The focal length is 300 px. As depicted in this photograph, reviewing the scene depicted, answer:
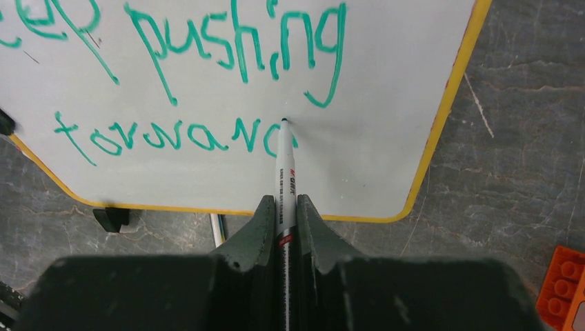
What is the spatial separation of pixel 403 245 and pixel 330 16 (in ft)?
0.688

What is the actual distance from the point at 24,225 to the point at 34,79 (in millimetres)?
216

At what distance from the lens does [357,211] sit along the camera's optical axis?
0.777 feet

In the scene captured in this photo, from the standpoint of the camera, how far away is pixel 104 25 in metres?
0.147

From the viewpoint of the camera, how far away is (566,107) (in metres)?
0.251

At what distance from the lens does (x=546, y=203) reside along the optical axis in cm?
25.4

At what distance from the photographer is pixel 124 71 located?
0.545 feet

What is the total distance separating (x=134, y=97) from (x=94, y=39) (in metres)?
0.036

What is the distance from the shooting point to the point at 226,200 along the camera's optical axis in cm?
24.7

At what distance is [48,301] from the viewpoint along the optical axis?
31 millimetres

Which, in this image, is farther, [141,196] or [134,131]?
[141,196]

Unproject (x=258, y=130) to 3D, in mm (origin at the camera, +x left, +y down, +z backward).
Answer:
(21, -23, -188)

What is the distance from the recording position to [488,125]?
10.18 inches

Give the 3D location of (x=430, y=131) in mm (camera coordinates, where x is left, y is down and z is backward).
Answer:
(-81, -20, -171)

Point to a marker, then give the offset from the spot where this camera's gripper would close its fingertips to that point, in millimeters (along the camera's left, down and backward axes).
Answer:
[284, 172], offset (2, -14, 2)

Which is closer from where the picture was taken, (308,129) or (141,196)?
(308,129)

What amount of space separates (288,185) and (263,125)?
57mm

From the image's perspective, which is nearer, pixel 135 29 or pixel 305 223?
pixel 305 223
